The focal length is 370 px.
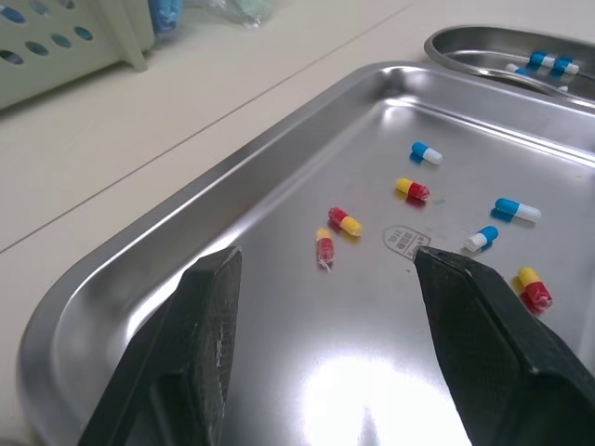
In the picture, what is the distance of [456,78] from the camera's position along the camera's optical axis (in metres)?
0.266

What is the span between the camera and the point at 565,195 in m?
0.212

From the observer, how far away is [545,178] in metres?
0.223

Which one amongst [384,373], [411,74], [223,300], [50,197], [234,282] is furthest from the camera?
[411,74]

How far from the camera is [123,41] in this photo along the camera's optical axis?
0.319m

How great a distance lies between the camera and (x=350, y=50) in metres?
0.360

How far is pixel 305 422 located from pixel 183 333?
0.090 meters

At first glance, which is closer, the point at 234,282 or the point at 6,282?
the point at 234,282

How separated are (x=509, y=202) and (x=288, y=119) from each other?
0.136 m

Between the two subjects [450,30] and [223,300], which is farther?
[450,30]

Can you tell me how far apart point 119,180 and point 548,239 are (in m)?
0.254

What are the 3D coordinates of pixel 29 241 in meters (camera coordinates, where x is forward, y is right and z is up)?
(0.200, -0.149, -0.009)

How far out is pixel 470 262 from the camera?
79mm

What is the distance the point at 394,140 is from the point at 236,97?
136mm

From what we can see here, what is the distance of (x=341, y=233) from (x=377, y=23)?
32.3 centimetres

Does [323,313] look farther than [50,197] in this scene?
No

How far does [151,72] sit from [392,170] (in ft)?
0.826

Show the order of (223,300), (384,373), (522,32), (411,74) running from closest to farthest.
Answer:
(223,300) → (384,373) → (411,74) → (522,32)

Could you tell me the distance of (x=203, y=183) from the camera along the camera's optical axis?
0.185m

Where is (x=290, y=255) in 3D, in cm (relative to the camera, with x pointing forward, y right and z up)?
(18.8, -0.4, -1.6)

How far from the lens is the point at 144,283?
0.560ft

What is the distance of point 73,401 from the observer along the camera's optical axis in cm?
11.8

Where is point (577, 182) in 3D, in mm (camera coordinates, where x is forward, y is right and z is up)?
(219, 169, 26)
